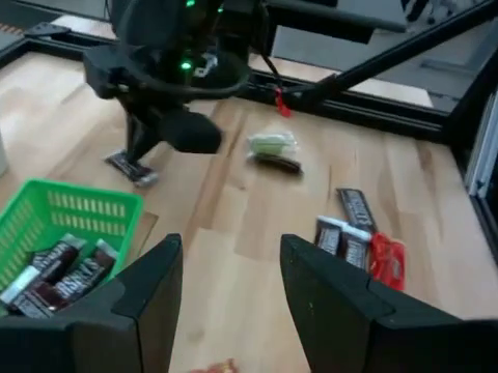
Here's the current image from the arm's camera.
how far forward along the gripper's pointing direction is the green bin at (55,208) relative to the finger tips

approximately 20.2 centimeters

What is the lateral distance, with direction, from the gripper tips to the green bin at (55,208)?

15.3 centimeters to the left

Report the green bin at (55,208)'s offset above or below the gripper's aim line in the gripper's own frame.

7.3 centimeters down

